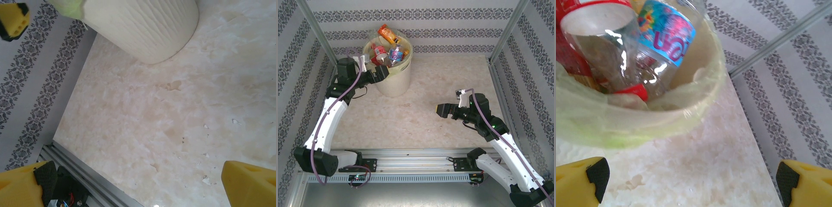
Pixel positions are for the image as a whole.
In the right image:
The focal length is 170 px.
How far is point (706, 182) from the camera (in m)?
0.504
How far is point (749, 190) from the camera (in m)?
0.610
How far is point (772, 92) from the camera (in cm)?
80.8
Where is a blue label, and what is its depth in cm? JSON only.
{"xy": [666, 36], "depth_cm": 17.8}
